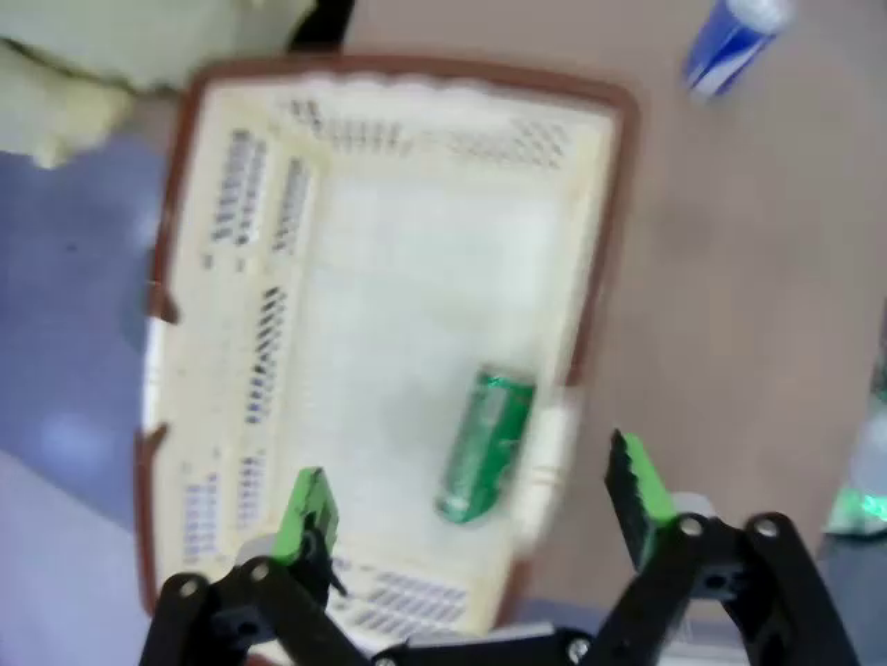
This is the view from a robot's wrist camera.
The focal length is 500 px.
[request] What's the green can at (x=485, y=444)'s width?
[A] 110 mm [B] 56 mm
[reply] [B]
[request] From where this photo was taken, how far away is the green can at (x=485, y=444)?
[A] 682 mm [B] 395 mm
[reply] [B]
